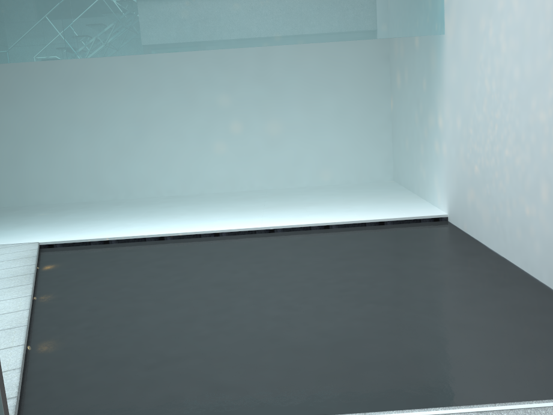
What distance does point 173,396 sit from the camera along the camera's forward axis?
214 cm

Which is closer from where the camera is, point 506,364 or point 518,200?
point 506,364

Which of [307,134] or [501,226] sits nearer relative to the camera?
[501,226]

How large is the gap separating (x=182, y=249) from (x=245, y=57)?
3.26 metres

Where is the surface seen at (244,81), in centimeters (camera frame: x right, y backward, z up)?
(-41, -682, 161)

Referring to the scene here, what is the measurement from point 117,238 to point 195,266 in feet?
4.11

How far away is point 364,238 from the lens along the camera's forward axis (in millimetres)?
4390

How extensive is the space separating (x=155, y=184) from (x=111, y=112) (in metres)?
1.08

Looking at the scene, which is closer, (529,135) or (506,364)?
(506,364)

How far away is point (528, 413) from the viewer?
1.74 metres

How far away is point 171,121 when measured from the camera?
22.7 ft

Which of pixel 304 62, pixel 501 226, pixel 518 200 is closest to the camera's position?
pixel 518 200

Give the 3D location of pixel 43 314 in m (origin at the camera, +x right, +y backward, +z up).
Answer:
(-1.37, -3.17, -0.63)

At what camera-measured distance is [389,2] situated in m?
4.46

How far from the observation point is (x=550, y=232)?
294cm

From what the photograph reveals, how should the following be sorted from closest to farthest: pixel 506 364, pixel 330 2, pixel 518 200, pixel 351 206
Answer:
pixel 506 364
pixel 518 200
pixel 330 2
pixel 351 206

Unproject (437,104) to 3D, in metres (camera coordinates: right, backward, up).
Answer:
(1.48, -4.86, 0.95)

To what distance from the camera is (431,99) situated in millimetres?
5042

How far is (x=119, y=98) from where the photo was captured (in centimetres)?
686

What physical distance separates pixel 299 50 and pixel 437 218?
3096mm

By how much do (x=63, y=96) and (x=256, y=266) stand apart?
439 centimetres

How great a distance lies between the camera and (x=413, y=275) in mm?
3360

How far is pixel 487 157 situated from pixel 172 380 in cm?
268
